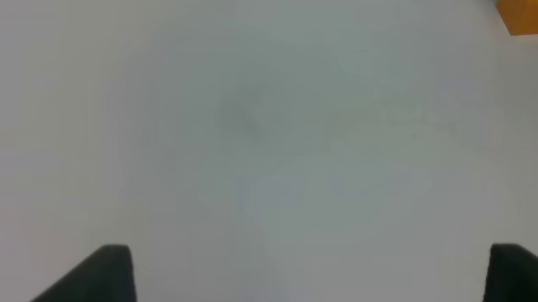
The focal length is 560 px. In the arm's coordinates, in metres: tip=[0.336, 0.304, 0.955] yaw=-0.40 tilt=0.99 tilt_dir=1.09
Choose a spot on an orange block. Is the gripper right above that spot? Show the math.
Orange block: pixel (532, 3)
Spot straight below the gripper: below the picture
Offset right in the picture ≈ 0.216 m
Offset up in the picture ≈ 0.299 m
Picture right, in the arm's axes = (cos(yaw), sin(yaw)) = (cos(-0.40), sin(-0.40)) = (0.921, -0.389)
Picture up, in the arm's axes = (-sin(yaw), cos(yaw)) = (0.389, 0.921)
Move = offset right × picture right + offset up × picture up = 0.216 × (0.921, -0.389) + 0.299 × (0.389, 0.921) = (0.315, 0.191) m
Target = tip + move = (0.336, 0.304) + (0.315, 0.191) = (0.651, 0.495) m
Distance to move = √(0.315² + 0.191²) = 0.368 m
Lined up (within 0.02 m)? 0.368 ≥ 0.02, so no
